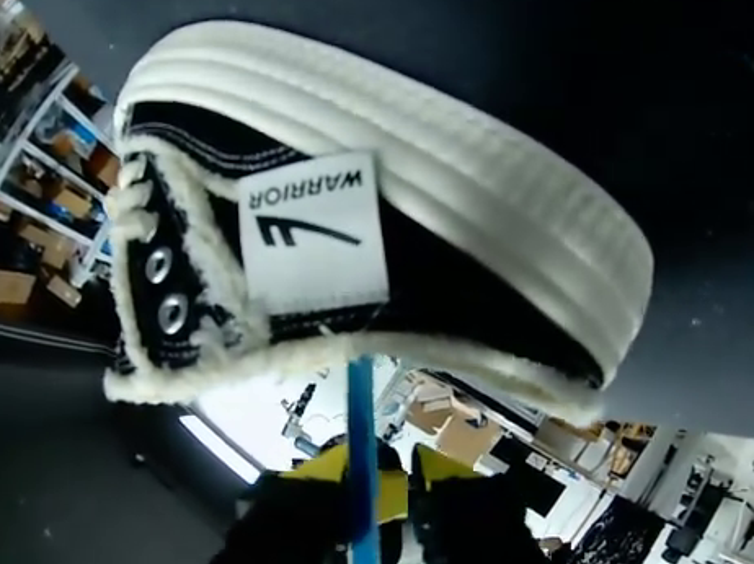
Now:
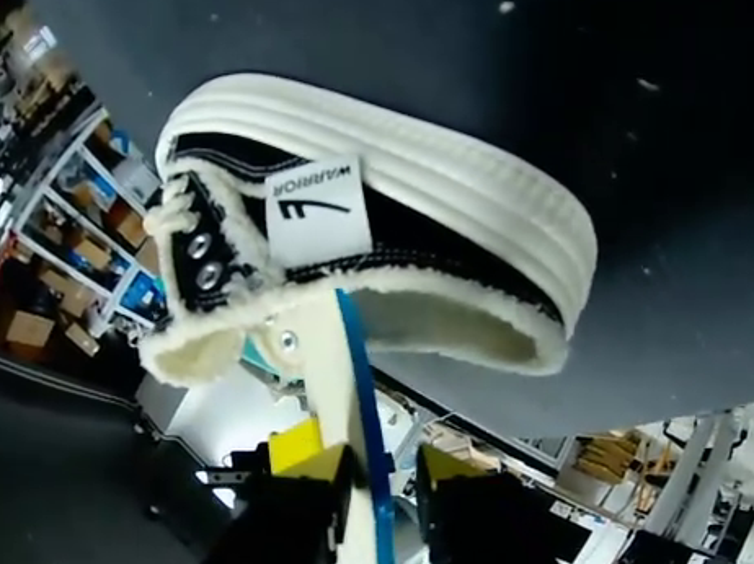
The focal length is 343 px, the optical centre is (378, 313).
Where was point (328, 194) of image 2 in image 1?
[329, 214]
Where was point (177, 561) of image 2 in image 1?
[163, 506]
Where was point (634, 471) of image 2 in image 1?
[610, 431]
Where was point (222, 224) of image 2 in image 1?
[185, 237]
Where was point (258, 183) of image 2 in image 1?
[230, 179]
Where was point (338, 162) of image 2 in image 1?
[343, 163]
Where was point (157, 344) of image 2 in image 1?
[119, 390]
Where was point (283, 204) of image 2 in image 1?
[263, 222]
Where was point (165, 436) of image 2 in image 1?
hidden
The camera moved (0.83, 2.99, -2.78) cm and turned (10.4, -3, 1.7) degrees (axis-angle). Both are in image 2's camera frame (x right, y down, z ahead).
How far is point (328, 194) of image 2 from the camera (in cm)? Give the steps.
Same point in image 1: (329, 214)
Lens distortion: small
Corrected for the turn = (329, 214) rotated by (-10.4, 3, -1.7) degrees = (347, 280)
Shift in y = 280 - 194 = 86 px
Pixels from centre = 280 - 313 = -33 px
Depth = (focal length × move down - pixels from centre × move ahead) / shift = (343 × 2.99 - (-33) × (-2.78)) / 86 = (1025.57 - 91.74) / 86 = 933.83 / 86 = 10.9 cm
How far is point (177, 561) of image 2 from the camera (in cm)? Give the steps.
Same point in image 1: (163, 506)
Lens distortion: too large to triangulate
Estimated depth ≈ 246.9 cm
